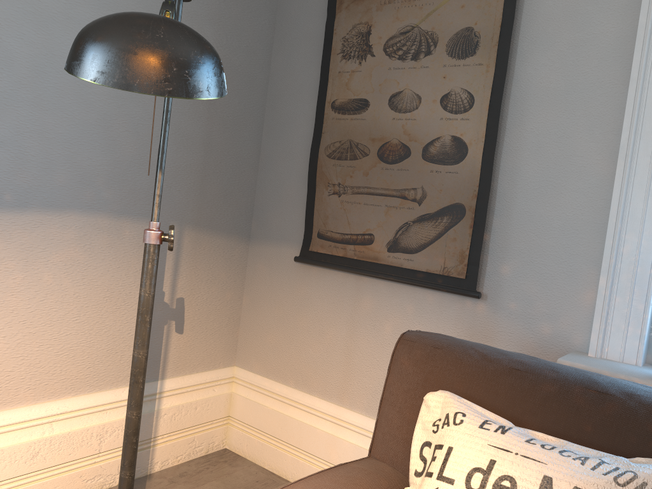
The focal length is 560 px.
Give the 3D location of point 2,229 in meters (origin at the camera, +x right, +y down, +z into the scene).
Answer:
(-0.96, -0.03, 1.68)

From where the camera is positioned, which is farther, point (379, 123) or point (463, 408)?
point (379, 123)

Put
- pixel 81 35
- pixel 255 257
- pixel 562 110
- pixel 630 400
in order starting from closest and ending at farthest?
pixel 81 35 → pixel 630 400 → pixel 562 110 → pixel 255 257

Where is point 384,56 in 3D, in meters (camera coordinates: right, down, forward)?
(0.21, -0.67, 2.06)

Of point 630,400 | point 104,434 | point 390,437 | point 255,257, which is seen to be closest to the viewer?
point 630,400

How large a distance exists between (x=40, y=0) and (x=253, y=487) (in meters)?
1.83

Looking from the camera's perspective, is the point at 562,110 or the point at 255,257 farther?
the point at 255,257

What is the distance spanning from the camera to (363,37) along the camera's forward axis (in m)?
2.12

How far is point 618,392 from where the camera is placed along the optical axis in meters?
1.09

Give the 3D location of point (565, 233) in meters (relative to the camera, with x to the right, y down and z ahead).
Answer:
(0.72, -0.02, 1.70)

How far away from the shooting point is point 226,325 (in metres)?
2.46

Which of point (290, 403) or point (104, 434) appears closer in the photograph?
point (104, 434)

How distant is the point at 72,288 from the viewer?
6.16 ft

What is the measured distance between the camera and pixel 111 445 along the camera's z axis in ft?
6.66

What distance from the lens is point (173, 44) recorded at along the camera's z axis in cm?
50

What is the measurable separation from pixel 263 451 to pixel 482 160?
1.47 meters

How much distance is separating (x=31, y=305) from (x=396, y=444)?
122 centimetres

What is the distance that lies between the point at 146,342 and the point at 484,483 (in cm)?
71

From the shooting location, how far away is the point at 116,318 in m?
2.03

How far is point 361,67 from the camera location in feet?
6.95

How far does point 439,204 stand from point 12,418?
5.01 feet

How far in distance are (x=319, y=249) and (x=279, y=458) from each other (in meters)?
0.87

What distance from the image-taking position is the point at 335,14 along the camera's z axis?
220 centimetres
